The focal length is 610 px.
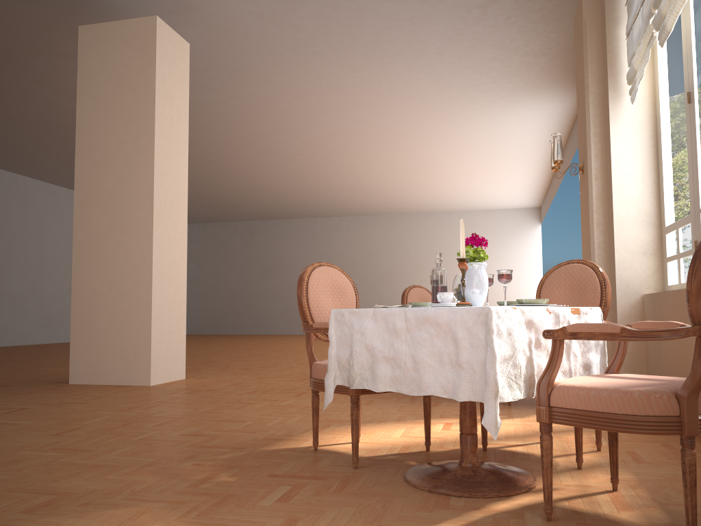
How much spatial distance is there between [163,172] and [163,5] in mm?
1962

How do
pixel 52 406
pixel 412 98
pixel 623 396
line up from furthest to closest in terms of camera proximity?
pixel 412 98 → pixel 52 406 → pixel 623 396

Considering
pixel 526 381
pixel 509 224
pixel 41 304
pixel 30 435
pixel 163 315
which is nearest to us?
pixel 526 381

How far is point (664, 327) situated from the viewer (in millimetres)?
2121

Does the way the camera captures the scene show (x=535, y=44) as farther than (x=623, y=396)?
Yes

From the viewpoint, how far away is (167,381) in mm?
6016

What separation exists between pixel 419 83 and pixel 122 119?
4.49 meters

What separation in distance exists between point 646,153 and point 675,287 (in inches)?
44.9

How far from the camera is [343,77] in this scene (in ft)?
28.1

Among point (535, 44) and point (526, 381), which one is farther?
point (535, 44)

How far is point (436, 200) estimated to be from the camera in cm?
1785

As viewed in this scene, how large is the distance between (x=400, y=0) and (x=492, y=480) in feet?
18.3

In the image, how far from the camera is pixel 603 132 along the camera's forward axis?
5.14 m

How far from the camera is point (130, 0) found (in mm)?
6445

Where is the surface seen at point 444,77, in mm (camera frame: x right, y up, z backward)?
(1335, 2732, -8612)

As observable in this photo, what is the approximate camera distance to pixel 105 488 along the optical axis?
231cm

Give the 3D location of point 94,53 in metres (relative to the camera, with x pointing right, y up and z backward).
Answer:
(-2.59, 2.19, -6.13)

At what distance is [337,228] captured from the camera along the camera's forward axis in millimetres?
20665

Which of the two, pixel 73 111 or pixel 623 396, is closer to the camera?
pixel 623 396

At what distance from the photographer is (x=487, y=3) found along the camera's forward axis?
655cm

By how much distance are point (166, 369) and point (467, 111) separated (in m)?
6.59

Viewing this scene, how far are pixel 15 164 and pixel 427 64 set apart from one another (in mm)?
9825

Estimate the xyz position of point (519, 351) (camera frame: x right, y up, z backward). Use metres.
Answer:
(0.56, -0.27, -2.00)
